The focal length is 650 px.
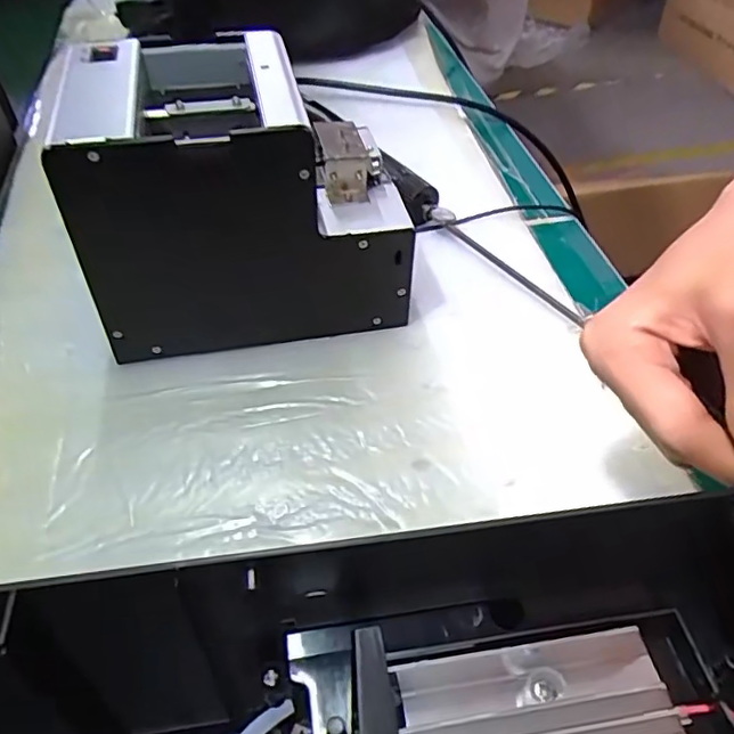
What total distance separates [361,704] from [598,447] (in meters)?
0.238

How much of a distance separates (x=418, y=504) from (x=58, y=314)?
0.264m

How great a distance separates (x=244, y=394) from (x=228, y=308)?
52 mm

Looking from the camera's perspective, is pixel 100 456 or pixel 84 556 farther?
pixel 100 456

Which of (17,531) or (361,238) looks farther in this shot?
(361,238)

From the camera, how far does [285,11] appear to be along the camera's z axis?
2.382 feet

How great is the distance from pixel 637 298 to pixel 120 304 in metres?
0.266

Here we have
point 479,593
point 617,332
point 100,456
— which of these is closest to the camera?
point 479,593

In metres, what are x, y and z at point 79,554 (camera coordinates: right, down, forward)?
(-0.135, 0.088, 0.303)

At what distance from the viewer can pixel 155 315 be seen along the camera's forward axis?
1.207 ft

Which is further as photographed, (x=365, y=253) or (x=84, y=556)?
(x=365, y=253)

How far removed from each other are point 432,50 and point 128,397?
1.835 ft

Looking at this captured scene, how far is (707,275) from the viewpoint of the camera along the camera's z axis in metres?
0.209

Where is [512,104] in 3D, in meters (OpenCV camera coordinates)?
(0.515, -0.931, 2.292)

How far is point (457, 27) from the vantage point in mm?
1118

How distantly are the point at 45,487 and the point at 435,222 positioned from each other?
12.27 inches

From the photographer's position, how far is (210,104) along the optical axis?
34.7 centimetres

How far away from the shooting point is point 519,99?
232.2cm

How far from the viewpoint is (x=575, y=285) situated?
1.505 ft

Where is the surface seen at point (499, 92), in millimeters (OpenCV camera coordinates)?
(467, -963, 2273)

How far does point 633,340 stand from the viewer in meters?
0.217

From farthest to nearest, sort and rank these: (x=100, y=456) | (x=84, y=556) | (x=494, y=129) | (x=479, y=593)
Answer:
(x=494, y=129), (x=100, y=456), (x=84, y=556), (x=479, y=593)

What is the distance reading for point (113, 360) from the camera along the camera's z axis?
1.274ft
